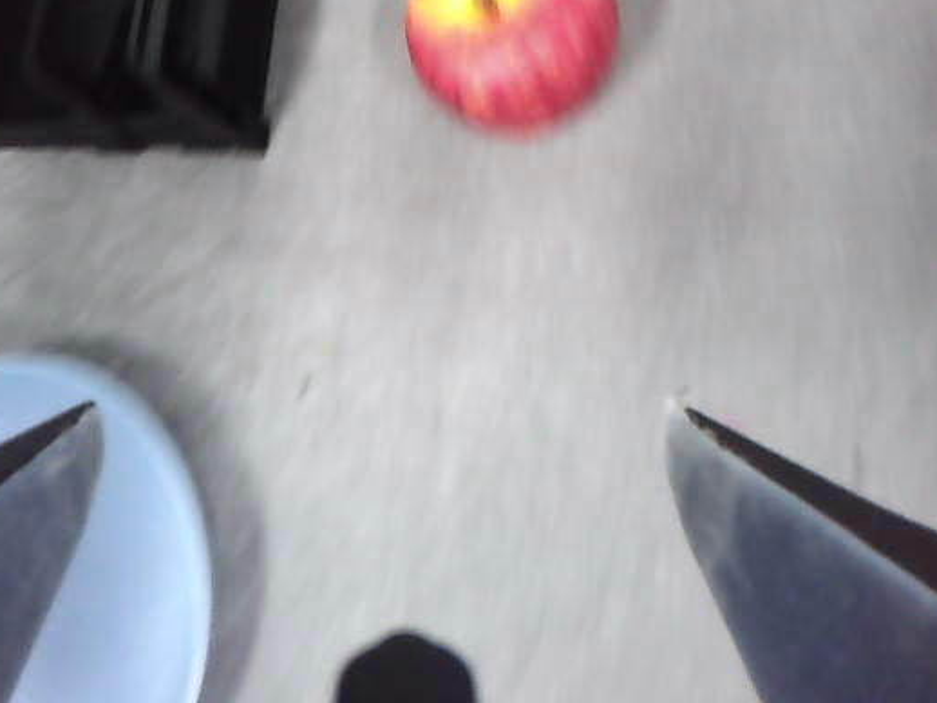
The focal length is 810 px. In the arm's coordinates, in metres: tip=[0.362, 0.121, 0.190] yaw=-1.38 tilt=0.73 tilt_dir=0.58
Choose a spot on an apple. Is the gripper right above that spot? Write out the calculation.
Apple: at (511, 26)
Where the gripper would land: (547, 474)
Offset right in the image ≈ 0.005 m (measured parallel to the ground, though from here the point appears left of the landing spot)
Offset up in the image ≈ 0.140 m
Image right, in the arm's axes = (cos(yaw), sin(yaw)) = (cos(-1.38), sin(-1.38)) = (0.190, -0.982)
Image up, in the arm's axes = (-sin(yaw), cos(yaw)) = (0.982, 0.190)
Move = offset right · image right + offset up · image up = 0.005 · (0.190, -0.982) + 0.140 · (0.982, 0.190) = (0.138, 0.022) m
New position = tip + move = (0.362, 0.121) + (0.138, 0.022) = (0.500, 0.143) m
Length of the move = √(0.138² + 0.022²) = 0.140 m
Lined up (within 0.02 m)? 0.140 ≥ 0.02, so no
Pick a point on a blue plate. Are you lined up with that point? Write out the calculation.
Blue plate: at (123, 631)
Where the gripper would land: (547, 474)
Offset right in the image ≈ -0.178 m
Offset up in the image ≈ -0.061 m
Image right, in the arm's axes = (cos(yaw), sin(yaw)) = (cos(-1.38), sin(-1.38)) = (0.190, -0.982)
Image up, in the arm's axes = (-sin(yaw), cos(yaw)) = (0.982, 0.190)
Move = offset right · image right + offset up · image up = -0.178 · (0.190, -0.982) + (-0.061) · (0.982, 0.190) = (-0.094, 0.163) m
New position = tip + move = (0.362, 0.121) + (-0.094, 0.163) = (0.268, 0.284) m
Length of the move = √((-0.094)² + 0.163²) = 0.188 m
Lined up (within 0.02 m)? 0.188 ≥ 0.02, so no
